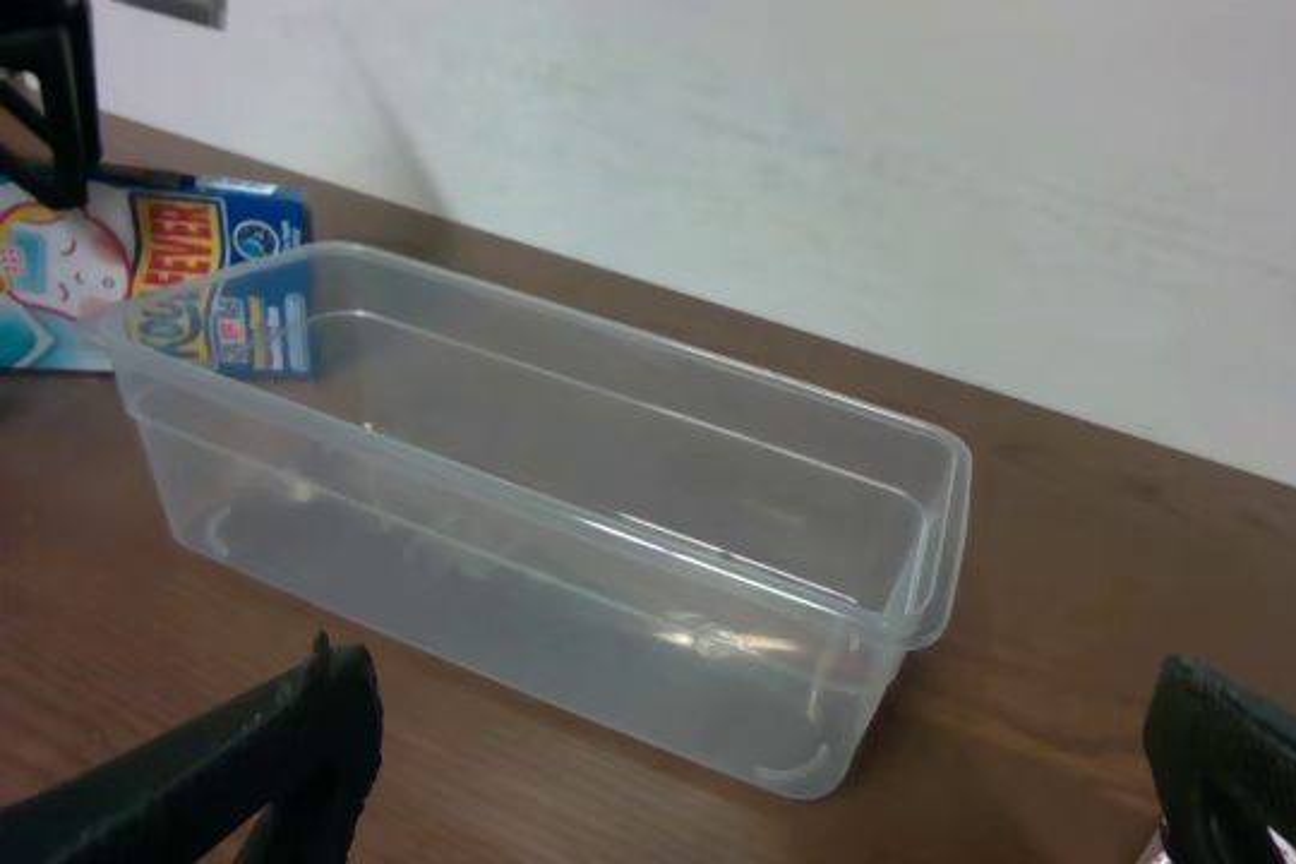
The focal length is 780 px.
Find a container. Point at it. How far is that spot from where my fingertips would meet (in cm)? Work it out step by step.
Where the fingertips would meet: pixel (759, 714), depth ≈ 9.5 cm
Container: pixel (567, 543), depth ≈ 24.2 cm
Ahead = object depth - fingertip depth = 24.2 - 9.5 = 14.7 cm
Right of the fingertips ≈ -6.0 cm
Down from the fingertips ≈ 0.1 cm
Straight-line distance = √(ahead² + right² + down²) = √(14.7² + (-6.0)² + 0.1²) = 15.9 cm
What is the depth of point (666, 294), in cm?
65.0
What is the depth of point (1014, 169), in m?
0.531
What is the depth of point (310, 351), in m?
0.360
